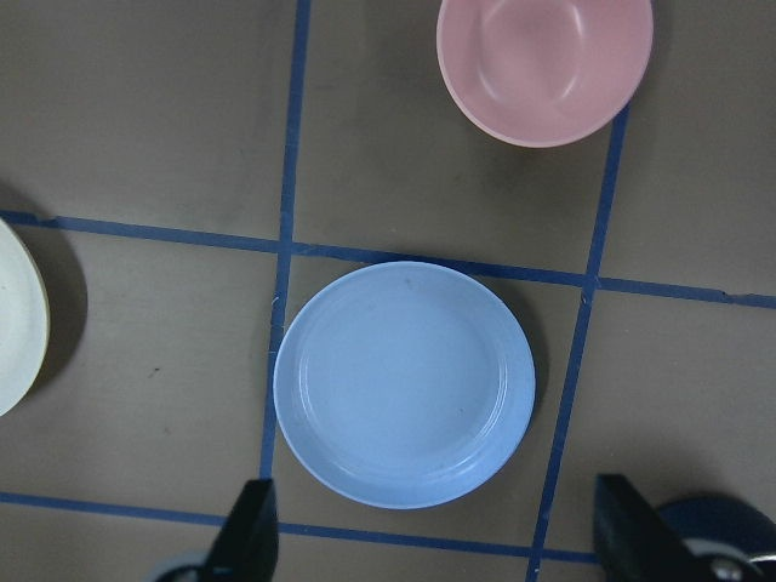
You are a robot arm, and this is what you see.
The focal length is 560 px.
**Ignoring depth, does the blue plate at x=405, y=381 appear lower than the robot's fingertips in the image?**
No.

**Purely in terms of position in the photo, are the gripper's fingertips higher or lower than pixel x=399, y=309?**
The gripper's fingertips are lower in the photo.

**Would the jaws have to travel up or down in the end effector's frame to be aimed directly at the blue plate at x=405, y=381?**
For pointing at the blue plate at x=405, y=381, the required vertical shift in the gripper's frame is down.

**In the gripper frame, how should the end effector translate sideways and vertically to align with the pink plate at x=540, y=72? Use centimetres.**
You'd move 9 cm to the right and 19 cm up.

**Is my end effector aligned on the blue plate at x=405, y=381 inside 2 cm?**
no

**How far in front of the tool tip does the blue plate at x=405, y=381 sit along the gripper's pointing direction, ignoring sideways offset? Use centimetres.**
29 cm.

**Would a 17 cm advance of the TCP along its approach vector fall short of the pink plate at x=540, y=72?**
yes

